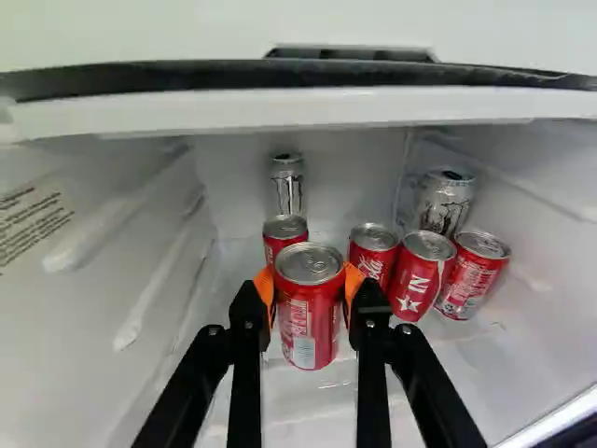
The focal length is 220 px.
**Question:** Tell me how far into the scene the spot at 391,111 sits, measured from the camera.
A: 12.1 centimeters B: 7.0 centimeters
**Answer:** A

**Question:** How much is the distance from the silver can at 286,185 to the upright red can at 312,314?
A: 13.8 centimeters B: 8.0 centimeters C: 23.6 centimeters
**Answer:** C

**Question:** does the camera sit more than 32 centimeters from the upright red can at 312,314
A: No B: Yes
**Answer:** A

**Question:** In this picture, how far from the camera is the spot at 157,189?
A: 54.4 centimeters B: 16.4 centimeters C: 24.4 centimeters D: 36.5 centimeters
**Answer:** C

